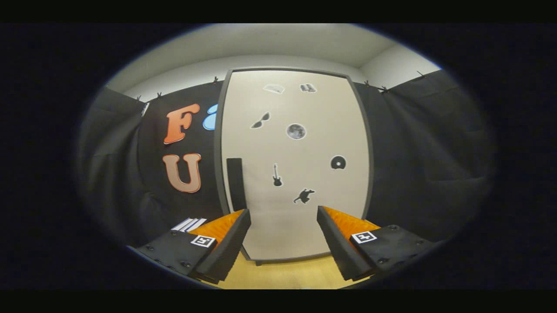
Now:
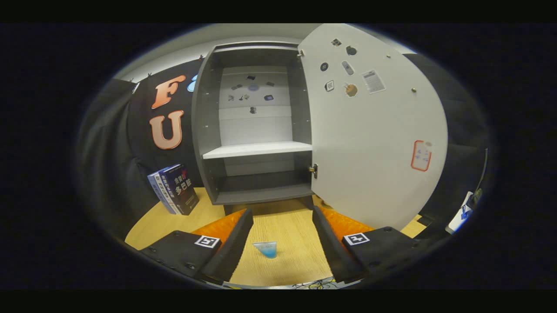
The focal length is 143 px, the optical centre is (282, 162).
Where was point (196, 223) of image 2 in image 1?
hidden
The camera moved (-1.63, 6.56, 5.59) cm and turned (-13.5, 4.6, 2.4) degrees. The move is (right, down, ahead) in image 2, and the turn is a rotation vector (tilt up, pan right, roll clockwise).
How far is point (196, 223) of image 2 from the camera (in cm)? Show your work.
Match in image 1: hidden, so can't triangulate
Depth by eye ≈ 40.8 cm
